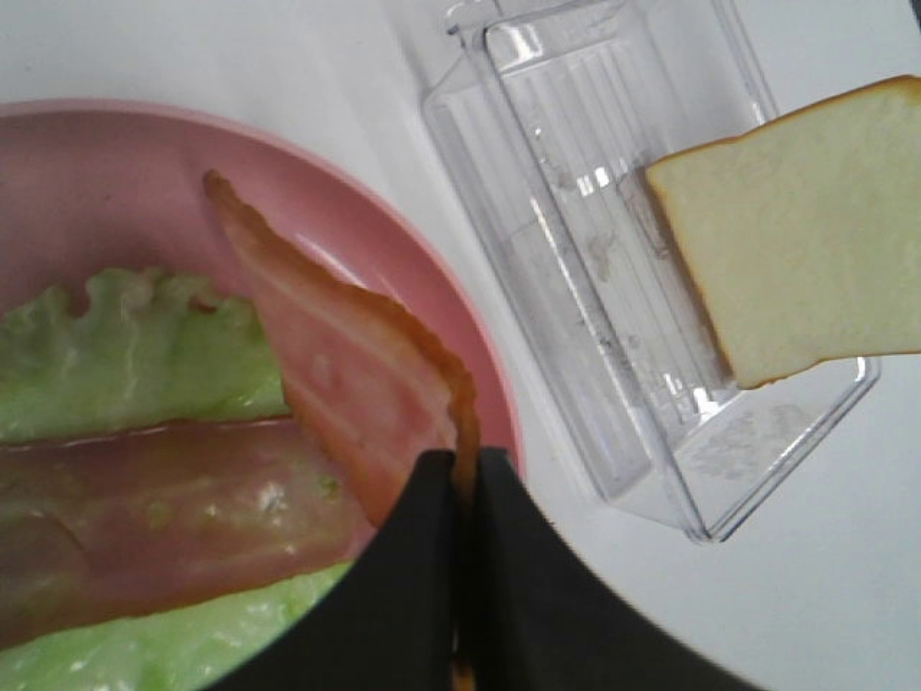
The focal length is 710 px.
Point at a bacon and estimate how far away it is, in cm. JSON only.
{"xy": [146, 521], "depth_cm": 16.5}
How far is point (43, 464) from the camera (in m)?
0.160
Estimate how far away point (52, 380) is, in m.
0.166
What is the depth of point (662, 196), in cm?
31.0
